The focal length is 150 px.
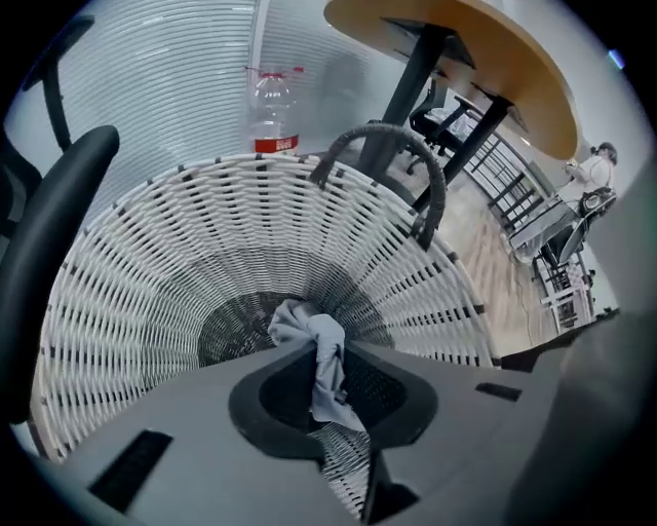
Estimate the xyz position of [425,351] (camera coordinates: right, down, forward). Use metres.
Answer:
(0.115, 0.103, 0.153)

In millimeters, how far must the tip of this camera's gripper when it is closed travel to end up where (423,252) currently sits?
104

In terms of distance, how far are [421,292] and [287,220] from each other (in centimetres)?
17.7

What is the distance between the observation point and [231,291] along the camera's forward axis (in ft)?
0.968

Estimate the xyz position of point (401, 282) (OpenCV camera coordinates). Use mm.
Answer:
(82, 18, 162)

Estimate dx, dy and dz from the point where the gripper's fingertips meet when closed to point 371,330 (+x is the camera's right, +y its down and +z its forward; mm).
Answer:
(66, 59, 141)

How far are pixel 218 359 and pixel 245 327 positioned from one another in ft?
0.340

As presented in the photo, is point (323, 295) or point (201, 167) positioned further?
point (323, 295)

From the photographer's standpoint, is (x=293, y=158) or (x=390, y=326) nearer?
(x=293, y=158)

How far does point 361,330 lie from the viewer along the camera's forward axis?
274 millimetres

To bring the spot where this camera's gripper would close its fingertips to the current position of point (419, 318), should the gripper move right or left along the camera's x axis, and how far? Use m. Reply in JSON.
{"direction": "right", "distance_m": 0.094}

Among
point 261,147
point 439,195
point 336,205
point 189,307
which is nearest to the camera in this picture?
point 439,195

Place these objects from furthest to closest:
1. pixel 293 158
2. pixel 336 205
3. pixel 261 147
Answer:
1. pixel 261 147
2. pixel 336 205
3. pixel 293 158

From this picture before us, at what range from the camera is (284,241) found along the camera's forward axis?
227mm

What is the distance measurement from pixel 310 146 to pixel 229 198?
41.06 inches

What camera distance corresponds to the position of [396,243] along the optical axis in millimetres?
147

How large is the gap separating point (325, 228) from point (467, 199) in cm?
213.9

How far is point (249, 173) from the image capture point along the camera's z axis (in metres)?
0.133

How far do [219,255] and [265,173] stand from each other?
154 millimetres

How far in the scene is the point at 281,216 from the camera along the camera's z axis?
18.6 cm

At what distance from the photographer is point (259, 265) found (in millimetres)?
266

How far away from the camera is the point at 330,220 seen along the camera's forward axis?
18.1 centimetres

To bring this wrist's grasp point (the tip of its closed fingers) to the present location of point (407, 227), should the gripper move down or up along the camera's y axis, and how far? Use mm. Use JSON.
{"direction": "up", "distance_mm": 88}

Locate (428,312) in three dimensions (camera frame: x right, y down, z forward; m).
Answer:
(0.104, 0.049, 0.141)

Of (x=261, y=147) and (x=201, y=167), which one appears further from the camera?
(x=261, y=147)

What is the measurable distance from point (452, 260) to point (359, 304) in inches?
6.59

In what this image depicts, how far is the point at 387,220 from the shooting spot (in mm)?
142
